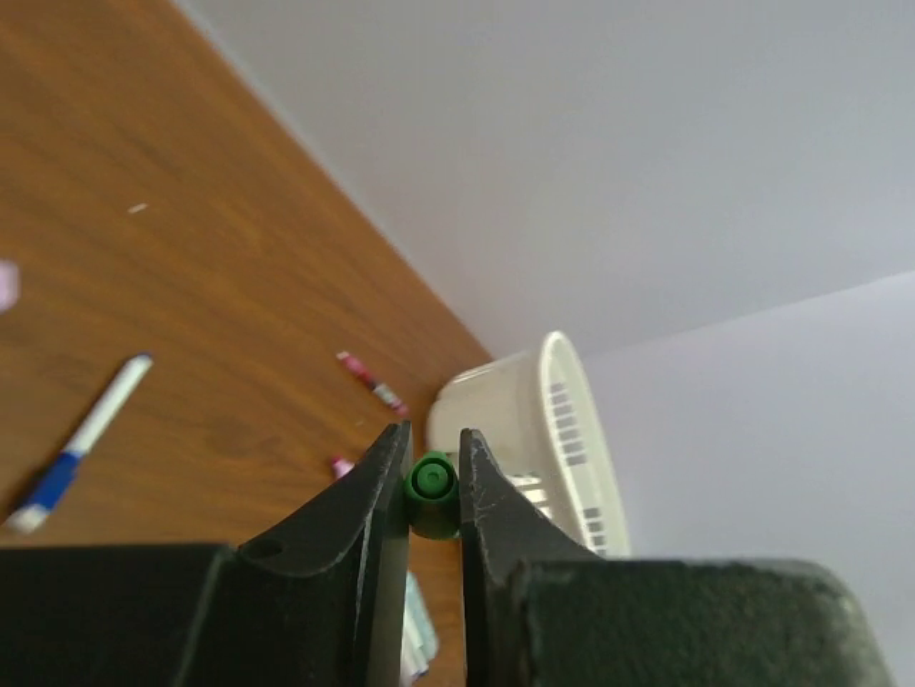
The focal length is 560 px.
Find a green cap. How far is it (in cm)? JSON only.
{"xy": [431, 485], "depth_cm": 12.7}
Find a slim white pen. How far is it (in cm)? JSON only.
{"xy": [26, 518], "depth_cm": 24.3}
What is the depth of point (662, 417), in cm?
93.2
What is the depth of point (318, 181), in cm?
58.5
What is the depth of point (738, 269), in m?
0.837
